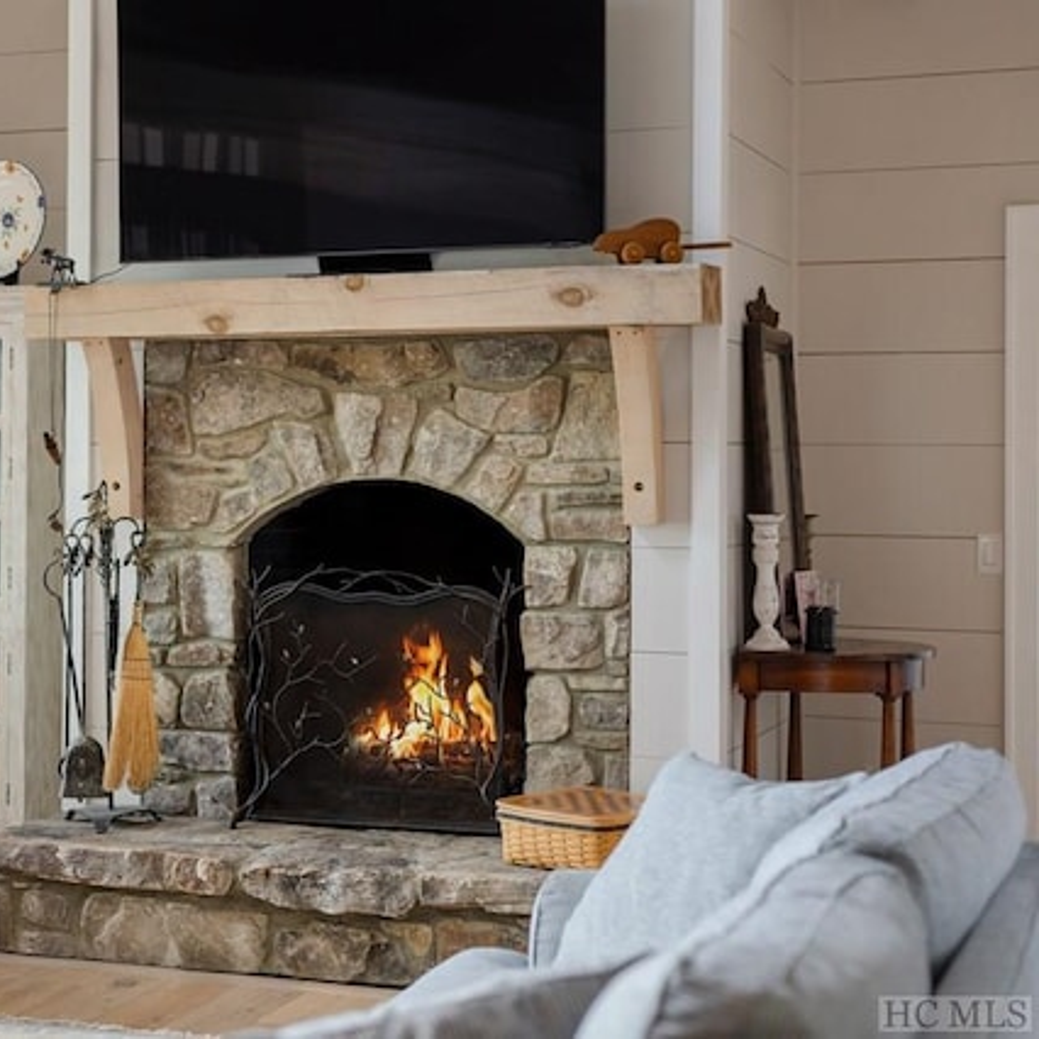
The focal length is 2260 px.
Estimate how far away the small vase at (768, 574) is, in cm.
544.1
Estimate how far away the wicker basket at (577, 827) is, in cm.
508.6
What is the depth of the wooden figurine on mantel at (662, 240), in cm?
519.1
